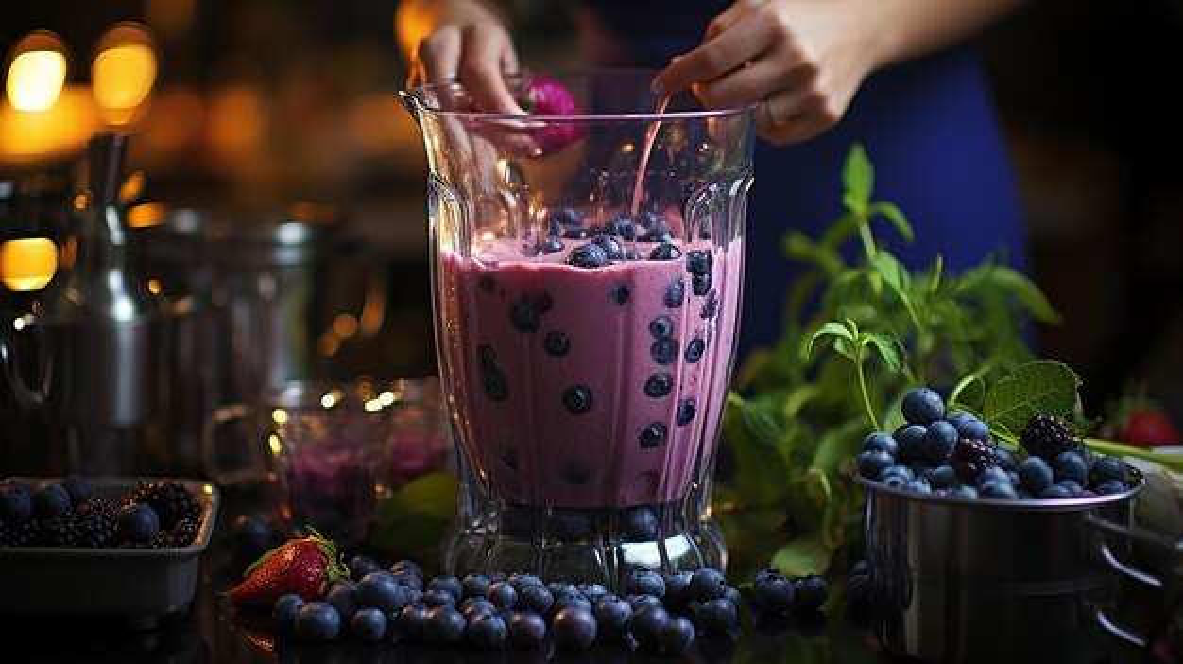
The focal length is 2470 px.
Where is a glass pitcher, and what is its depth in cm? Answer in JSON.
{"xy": [586, 320], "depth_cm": 100.4}
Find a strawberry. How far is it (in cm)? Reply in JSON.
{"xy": [291, 572], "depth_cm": 98.8}
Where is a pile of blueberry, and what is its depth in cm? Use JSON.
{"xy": [533, 610], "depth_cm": 97.4}
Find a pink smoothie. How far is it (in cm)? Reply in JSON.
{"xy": [590, 369], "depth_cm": 101.0}
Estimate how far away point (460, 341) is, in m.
1.037
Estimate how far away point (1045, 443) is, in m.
0.950
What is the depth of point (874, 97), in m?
1.490
